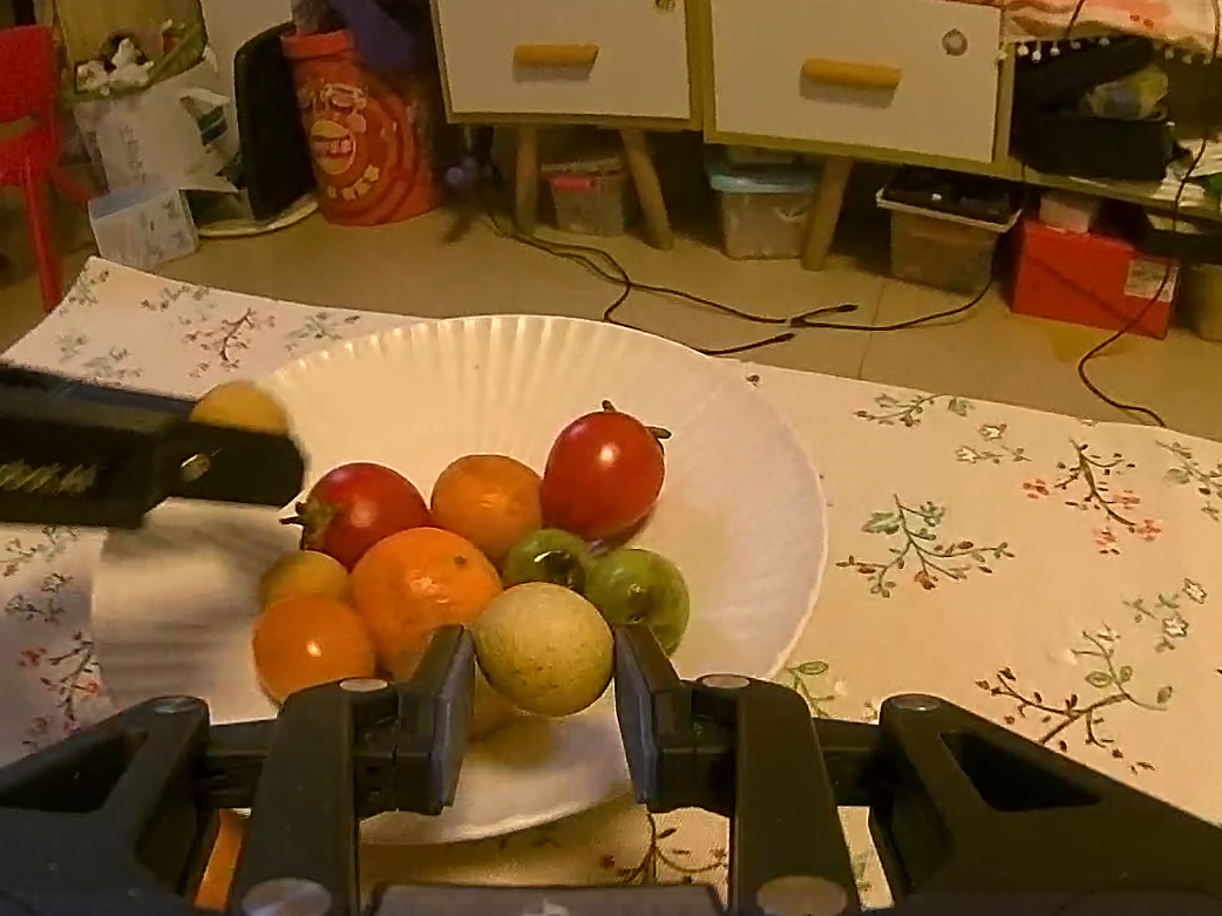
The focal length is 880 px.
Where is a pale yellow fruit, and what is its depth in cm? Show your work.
Pixel: (545, 643)
Edges: (495, 599), (595, 699)
Apparent size = sqrt((595 - 495)^2 + (699 - 599)^2) = 141 px
Physical size: about 2.3 cm
Depth = focal length * physical size / apparent size = 880 * 2.3 / 141 = 14.4 cm
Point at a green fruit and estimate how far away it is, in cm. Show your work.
Pixel: (637, 585)
Edges: (591, 566), (689, 617)
Apparent size = sqrt((689 - 591)^2 + (617 - 566)^2) = 110 px
Physical size: about 2.7 cm
Depth = focal length * physical size / apparent size = 880 * 2.7 / 110 = 21.6 cm
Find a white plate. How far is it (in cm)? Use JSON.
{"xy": [428, 394], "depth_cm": 31.6}
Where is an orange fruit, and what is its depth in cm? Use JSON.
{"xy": [421, 579], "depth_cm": 22.3}
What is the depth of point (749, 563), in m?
0.229
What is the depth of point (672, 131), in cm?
116.3
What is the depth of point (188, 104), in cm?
148.6
